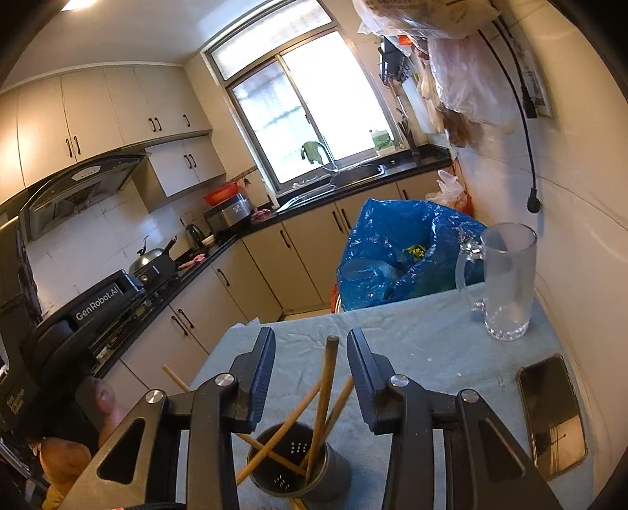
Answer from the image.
Q: Need depth of the dark perforated utensil holder at [334, 473] from the camera.
A: about 16 cm
Q: What distance separates the light blue cloth at [412, 345] from the dark perforated utensil holder at [334, 473]?
A: about 23 cm
Q: Where along the depth axis is the light blue cloth at [412, 345], counting from the camera?
A: about 34 cm
Q: As seen in the photo, which lies farther from the camera: the point at [104, 220] or the point at [197, 130]?
A: the point at [197, 130]
Q: Quick one: depth of the point at [380, 245]?
A: about 66 cm
